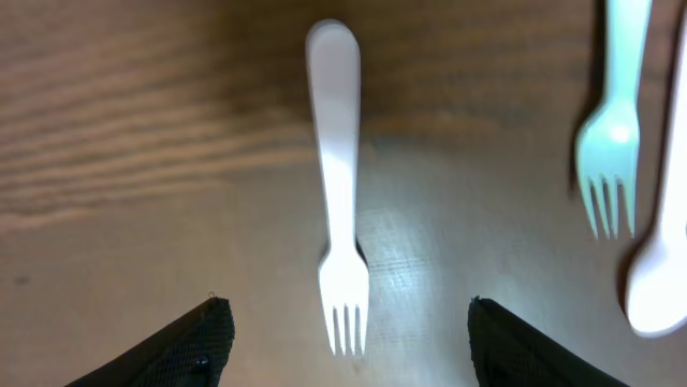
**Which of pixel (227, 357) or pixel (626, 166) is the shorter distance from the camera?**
pixel (227, 357)

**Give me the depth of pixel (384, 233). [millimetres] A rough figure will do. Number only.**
180

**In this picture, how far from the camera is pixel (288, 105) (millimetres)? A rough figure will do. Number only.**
166

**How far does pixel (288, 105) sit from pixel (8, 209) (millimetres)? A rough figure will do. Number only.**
173

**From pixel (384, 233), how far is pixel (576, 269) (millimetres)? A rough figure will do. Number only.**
100

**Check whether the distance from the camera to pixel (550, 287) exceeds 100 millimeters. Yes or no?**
Yes.

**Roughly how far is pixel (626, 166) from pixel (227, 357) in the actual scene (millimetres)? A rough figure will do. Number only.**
182

